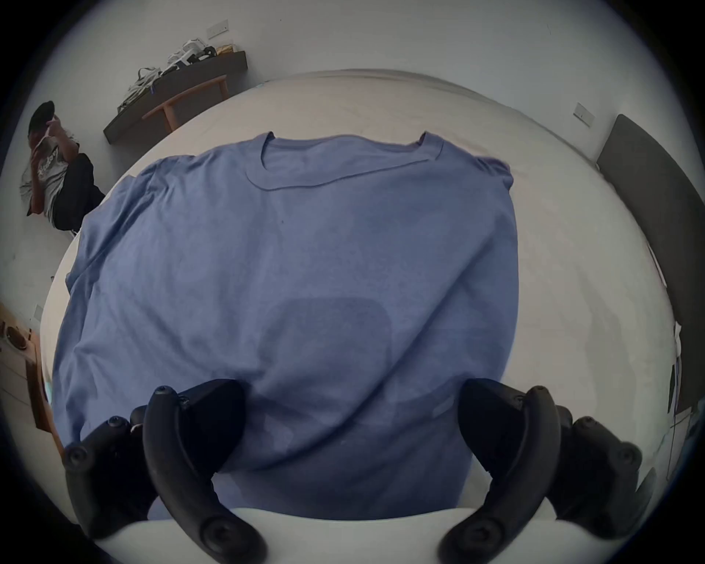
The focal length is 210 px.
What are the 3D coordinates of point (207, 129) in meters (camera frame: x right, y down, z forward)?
(-0.280, -0.297, 0.263)

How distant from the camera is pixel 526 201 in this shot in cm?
14.9

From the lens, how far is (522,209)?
144 millimetres

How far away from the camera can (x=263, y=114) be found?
0.261 m

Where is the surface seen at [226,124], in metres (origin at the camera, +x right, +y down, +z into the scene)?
(-0.228, -0.286, 0.258)

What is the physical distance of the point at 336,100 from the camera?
289mm

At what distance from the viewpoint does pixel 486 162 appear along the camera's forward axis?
0.203 meters

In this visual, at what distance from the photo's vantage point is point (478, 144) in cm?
20.8

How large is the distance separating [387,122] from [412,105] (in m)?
0.152

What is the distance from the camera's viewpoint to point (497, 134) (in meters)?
0.257

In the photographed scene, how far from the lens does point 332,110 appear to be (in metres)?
0.248

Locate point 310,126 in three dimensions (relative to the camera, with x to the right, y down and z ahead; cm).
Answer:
(-5.3, -19.4, 20.9)

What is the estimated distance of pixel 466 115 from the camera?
299 mm
